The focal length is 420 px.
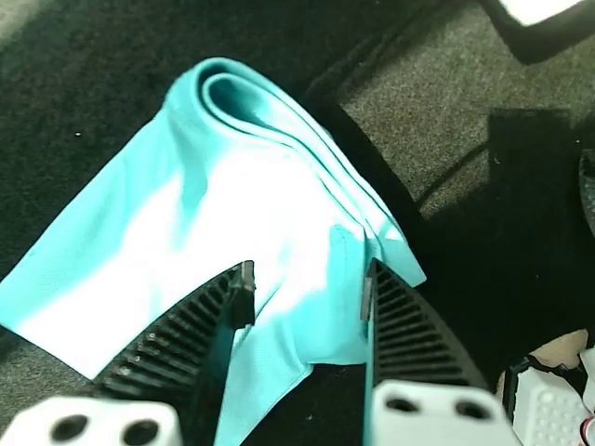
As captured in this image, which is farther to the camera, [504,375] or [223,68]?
[504,375]

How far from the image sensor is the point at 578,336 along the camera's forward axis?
0.221 meters

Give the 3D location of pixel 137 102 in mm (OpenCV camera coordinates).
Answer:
(-62, -47, 177)

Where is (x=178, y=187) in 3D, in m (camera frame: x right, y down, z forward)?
(-0.047, -0.013, 0.186)

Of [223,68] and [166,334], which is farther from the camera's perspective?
[223,68]

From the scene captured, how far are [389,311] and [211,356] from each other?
4.6cm

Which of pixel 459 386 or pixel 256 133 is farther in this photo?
pixel 256 133

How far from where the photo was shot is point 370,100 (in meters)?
0.178

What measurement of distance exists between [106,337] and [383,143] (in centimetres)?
16.6

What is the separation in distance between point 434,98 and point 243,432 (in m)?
0.197

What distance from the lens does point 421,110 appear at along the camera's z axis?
0.179 meters

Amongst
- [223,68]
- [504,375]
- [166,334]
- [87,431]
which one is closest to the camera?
[87,431]

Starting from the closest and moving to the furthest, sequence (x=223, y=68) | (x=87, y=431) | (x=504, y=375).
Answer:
1. (x=87, y=431)
2. (x=223, y=68)
3. (x=504, y=375)

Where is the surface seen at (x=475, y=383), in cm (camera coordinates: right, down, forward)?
(3.8, 3.3, 8.5)

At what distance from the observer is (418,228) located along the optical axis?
0.198m

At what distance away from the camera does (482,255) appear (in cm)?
20.3

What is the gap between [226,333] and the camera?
112mm

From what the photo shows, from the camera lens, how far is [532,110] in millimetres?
180

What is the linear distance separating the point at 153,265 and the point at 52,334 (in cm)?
6.7

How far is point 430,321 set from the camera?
0.103 meters

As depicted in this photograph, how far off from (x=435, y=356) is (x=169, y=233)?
136mm

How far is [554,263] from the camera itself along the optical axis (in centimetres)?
20.4
